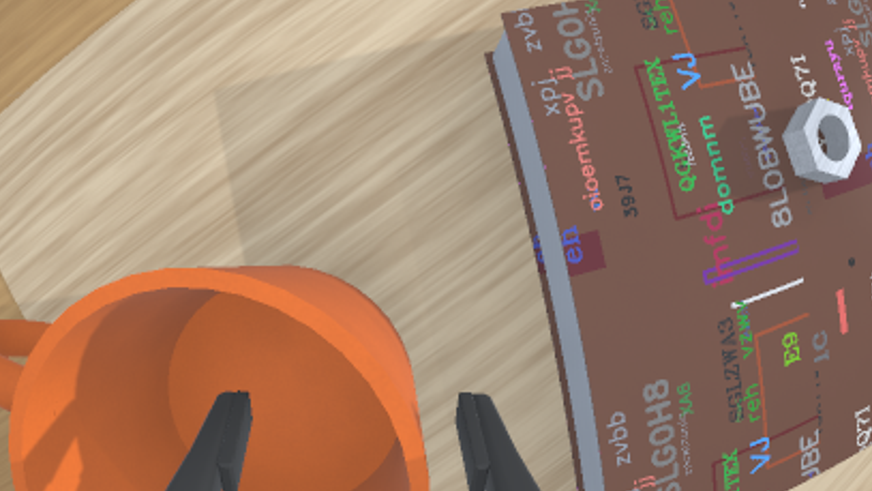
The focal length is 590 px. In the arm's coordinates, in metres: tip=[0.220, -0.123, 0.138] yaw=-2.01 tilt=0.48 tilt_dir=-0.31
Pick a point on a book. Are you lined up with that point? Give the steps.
Book: at (748, 256)
Where the gripper would land: (369, 350)
Error right in the image ≈ 0.097 m
Error up in the image ≈ 0.022 m
Image right, in the arm's axes = (cos(yaw), sin(yaw)) = (cos(-2.01), sin(-2.01)) = (-0.425, -0.905)
Image up, in the arm's axes = (-sin(yaw), cos(yaw)) = (0.905, -0.425)
Move = error right × image right + error up × image up = 0.097 × (-0.425, -0.905) + 0.022 × (0.905, -0.425) = (-0.021, -0.097) m
Target = tip + move = (0.220, -0.123) + (-0.021, -0.097) = (0.199, -0.220) m
Distance to move = √((-0.021)² + (-0.097)²) = 0.099 m
Lined up (within 0.02 m)? 0.099 ≥ 0.02, so no
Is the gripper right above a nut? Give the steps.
Nut: at (834, 138)
Where the gripper would land: (369, 350)
Error right in the image ≈ 0.127 m
Error up in the image ≈ 0.053 m
Image right, in the arm's axes = (cos(yaw), sin(yaw)) = (cos(-2.01), sin(-2.01)) = (-0.425, -0.905)
Image up, in the arm's axes = (-sin(yaw), cos(yaw)) = (0.905, -0.425)
Move = error right × image right + error up × image up = 0.127 × (-0.425, -0.905) + 0.053 × (0.905, -0.425) = (-0.006, -0.137) m
Target = tip + move = (0.220, -0.123) + (-0.006, -0.137) = (0.214, -0.260) m
Distance to move = √((-0.006)² + (-0.137)²) = 0.137 m
Lined up (within 0.02 m)? 0.137 ≥ 0.02, so no
